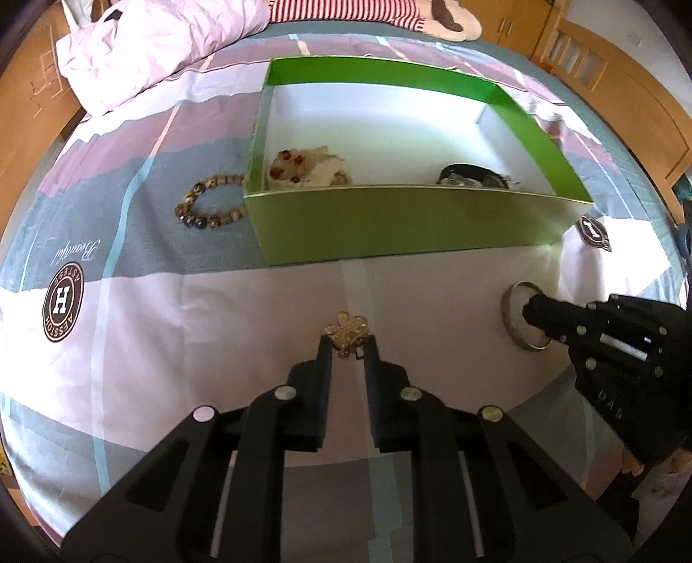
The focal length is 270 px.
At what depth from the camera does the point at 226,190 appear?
0.207 m

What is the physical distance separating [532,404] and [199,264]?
0.274 meters

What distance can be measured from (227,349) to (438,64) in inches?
24.95

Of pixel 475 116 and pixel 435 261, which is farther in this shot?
pixel 475 116

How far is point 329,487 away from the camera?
122 millimetres

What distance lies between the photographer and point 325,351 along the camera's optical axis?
106mm

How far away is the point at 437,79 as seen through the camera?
0.238m

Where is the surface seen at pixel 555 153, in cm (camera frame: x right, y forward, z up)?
(21.3, 18.5, 12.4)

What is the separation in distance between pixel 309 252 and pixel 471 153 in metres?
0.230

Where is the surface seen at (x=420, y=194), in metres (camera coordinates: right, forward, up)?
(0.039, 0.131, 0.043)

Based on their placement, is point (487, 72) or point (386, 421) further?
point (487, 72)

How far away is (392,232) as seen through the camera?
164mm

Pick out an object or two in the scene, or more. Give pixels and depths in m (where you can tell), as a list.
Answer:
- gold flower brooch (348,331): 0.129 m
- green box (389,225): 0.157 m
- crumpled pink bag (152,43)
- brown bead bracelet (208,204)

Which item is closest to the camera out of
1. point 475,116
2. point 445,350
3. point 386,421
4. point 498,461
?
point 498,461

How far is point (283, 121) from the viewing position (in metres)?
0.254

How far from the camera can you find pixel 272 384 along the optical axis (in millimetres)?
147

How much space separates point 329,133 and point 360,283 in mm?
170

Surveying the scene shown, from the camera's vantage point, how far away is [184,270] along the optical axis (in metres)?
0.172
